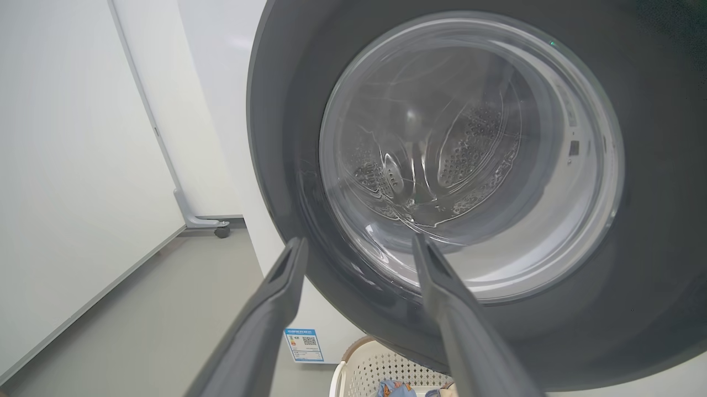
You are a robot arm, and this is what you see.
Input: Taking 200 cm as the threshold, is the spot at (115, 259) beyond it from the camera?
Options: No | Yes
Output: No
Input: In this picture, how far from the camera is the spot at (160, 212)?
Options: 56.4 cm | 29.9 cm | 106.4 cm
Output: 106.4 cm
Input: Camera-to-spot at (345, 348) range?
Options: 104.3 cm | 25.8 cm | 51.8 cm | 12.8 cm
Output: 51.8 cm
